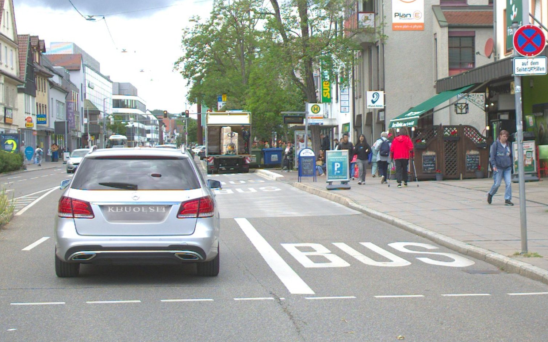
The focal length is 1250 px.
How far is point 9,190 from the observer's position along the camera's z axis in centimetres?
2526

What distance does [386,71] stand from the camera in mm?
62609

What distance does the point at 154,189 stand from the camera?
43.0 ft

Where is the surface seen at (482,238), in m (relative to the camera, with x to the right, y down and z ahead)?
(3.11, 1.00, 18.67)

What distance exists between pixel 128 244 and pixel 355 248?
245 inches

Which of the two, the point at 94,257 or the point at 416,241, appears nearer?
the point at 94,257

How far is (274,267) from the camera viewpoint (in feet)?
50.8

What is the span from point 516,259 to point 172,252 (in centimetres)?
488

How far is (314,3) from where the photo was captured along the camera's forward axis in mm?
59011

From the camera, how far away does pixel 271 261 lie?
16249 millimetres

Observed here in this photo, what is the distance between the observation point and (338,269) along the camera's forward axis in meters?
15.2

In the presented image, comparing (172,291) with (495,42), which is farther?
(495,42)

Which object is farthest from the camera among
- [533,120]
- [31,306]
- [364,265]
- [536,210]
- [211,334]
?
[533,120]

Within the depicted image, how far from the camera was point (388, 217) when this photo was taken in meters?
25.3

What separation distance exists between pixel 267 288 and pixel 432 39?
46781 mm

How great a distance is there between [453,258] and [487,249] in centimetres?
47

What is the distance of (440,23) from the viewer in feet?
193

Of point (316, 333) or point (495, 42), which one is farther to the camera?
point (495, 42)

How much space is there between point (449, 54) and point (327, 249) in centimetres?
4108

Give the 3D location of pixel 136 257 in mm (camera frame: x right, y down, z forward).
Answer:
(-1401, 875, 12781)

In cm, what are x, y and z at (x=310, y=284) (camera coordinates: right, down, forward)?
(40, 123, 1358)

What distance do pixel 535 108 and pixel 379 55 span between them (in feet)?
76.2

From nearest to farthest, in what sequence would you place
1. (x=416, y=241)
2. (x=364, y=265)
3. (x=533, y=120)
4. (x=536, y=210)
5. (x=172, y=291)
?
(x=172, y=291) → (x=364, y=265) → (x=416, y=241) → (x=536, y=210) → (x=533, y=120)
